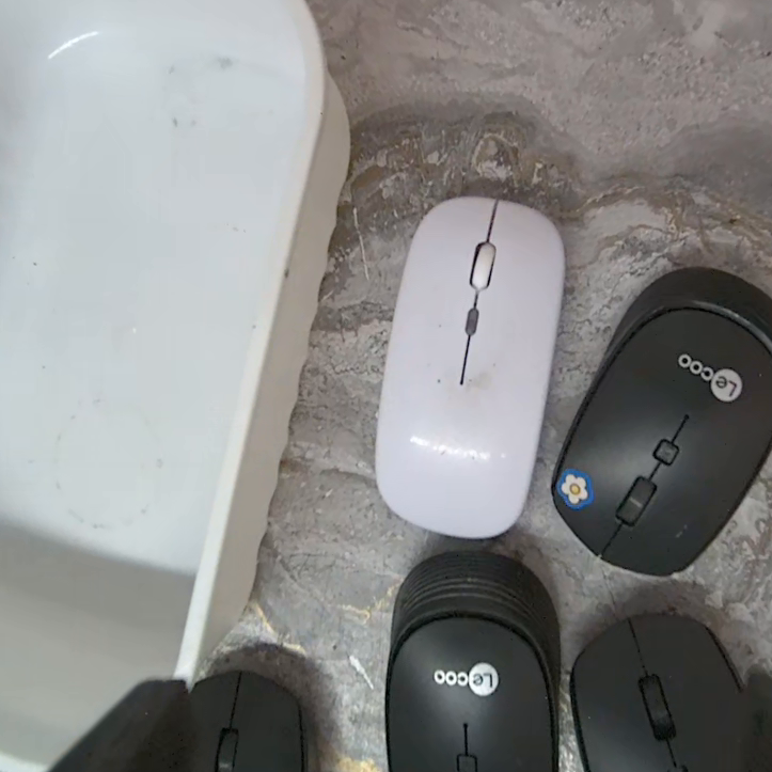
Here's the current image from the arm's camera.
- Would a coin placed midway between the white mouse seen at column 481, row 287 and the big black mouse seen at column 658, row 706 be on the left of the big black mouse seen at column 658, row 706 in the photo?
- Yes.
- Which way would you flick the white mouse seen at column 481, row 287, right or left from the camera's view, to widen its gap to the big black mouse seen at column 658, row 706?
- Left.
